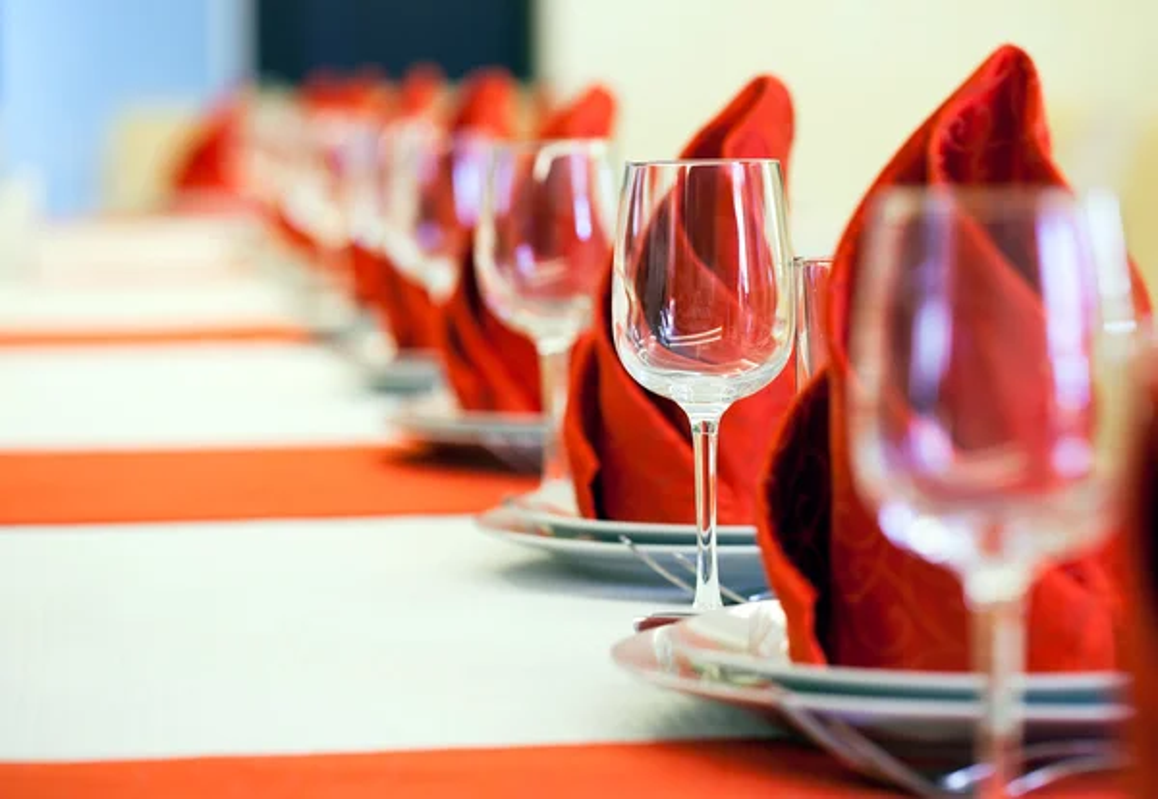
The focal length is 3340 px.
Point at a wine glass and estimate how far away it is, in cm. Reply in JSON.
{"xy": [992, 402], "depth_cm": 102.3}
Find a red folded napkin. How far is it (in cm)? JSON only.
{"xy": [813, 440], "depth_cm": 138.0}
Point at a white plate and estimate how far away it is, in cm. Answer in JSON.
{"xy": [855, 709], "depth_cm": 120.3}
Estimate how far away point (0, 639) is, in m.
1.555
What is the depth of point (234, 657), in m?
1.502
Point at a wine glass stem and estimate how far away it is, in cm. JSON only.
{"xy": [705, 514], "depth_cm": 152.5}
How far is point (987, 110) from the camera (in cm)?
135.9
